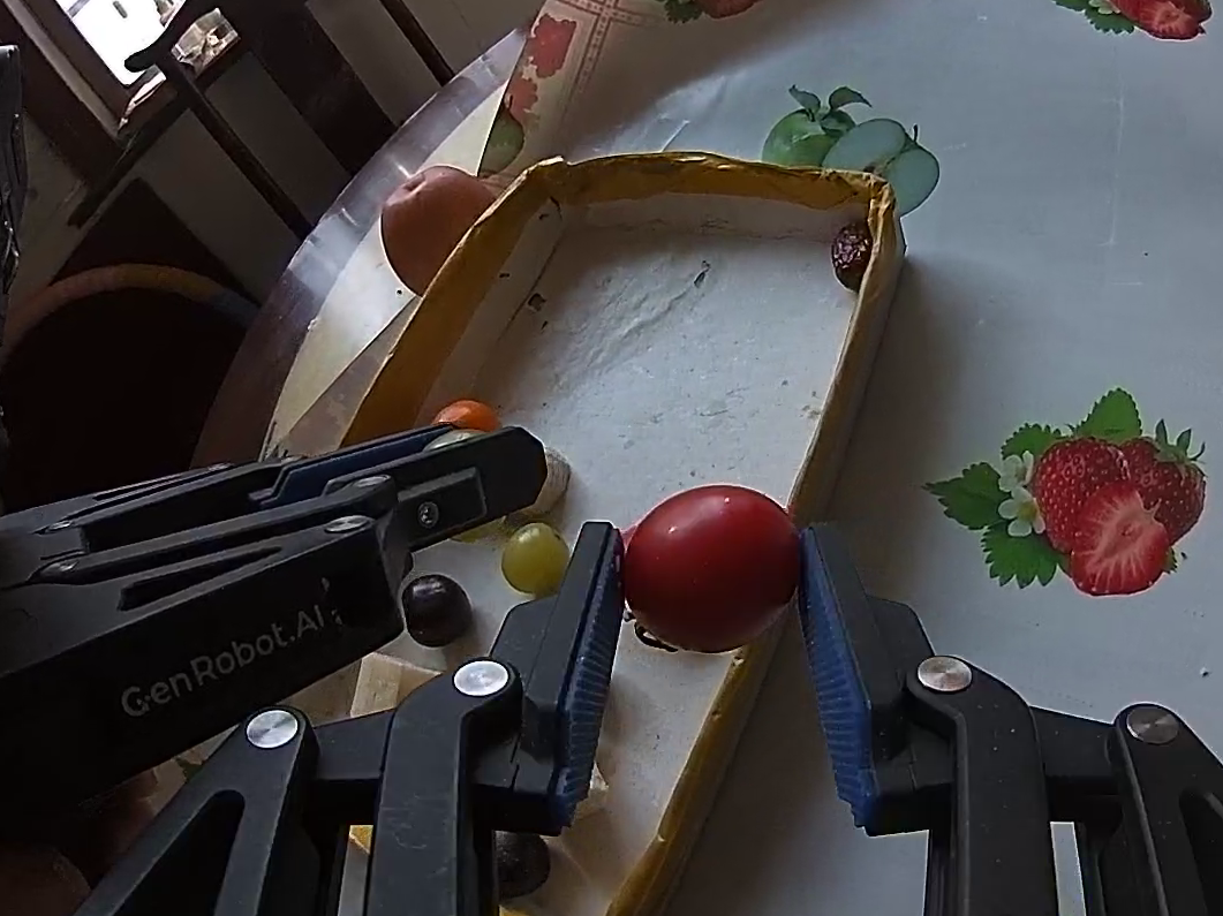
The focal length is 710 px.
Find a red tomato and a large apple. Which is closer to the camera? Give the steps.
Red tomato: pixel (716, 557), depth ≈ 10.7 cm
Large apple: pixel (428, 213), depth ≈ 34.9 cm
Depths: 10.7 < 34.9
Closer to the camera: red tomato
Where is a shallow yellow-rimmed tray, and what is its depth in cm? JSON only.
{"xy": [658, 312], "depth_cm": 31.4}
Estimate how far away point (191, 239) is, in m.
0.995
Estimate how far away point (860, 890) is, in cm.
15.7
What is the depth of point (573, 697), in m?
0.073
